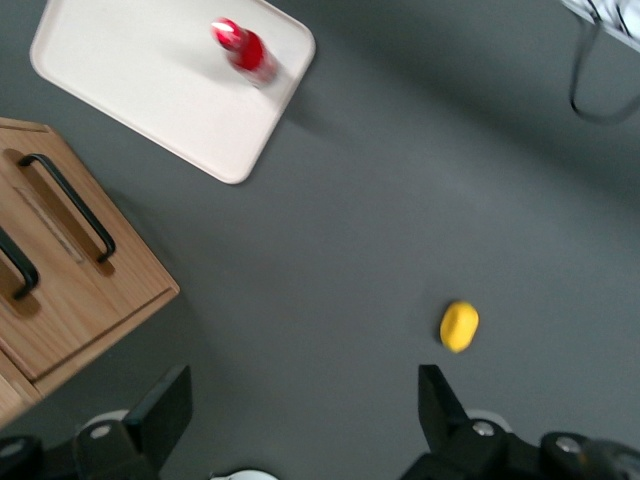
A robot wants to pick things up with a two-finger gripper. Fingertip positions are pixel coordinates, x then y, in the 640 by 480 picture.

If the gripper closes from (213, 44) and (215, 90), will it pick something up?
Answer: No

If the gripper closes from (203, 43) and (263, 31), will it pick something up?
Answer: Yes

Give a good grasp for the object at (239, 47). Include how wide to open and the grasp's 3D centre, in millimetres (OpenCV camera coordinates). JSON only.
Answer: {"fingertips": [[222, 60], [254, 29]], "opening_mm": 52, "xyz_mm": [-100, -226, 443]}

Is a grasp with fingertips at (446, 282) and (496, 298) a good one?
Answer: No

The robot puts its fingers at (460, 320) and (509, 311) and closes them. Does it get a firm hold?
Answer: No

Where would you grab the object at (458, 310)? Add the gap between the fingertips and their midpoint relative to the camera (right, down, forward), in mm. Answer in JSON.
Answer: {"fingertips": [[432, 327], [481, 319]], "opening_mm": 82, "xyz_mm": [221, 140, 642]}

